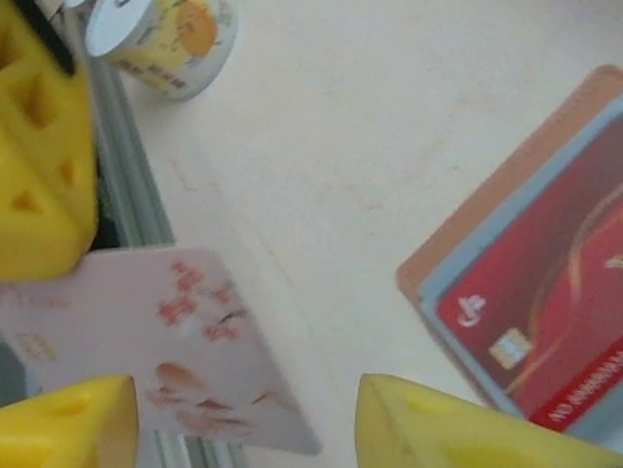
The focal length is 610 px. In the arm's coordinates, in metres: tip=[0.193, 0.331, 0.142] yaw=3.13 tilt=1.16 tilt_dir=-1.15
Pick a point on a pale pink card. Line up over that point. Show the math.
Pale pink card: pixel (196, 327)
Where the gripper would land: (558, 466)
Offset right in the image ≈ -0.018 m
Offset up in the image ≈ 0.018 m
Image right, in the arm's axes = (cos(yaw), sin(yaw)) = (cos(3.13), sin(3.13)) = (-1.000, 0.012)
Image up, in the arm's axes = (-sin(yaw), cos(yaw)) = (-0.012, -1.000)
Move = offset right × image right + offset up × image up = -0.018 × (-1.000, 0.012) + 0.018 × (-0.012, -1.000) = (0.018, -0.018) m
Goal = tip + move = (0.193, 0.331) + (0.018, -0.018) = (0.211, 0.313) m
Length of the move = √(0.018² + (-0.018)²) = 0.025 m
Lined up before moving (within 0.02 m)? 0.025 ≥ 0.02, so no
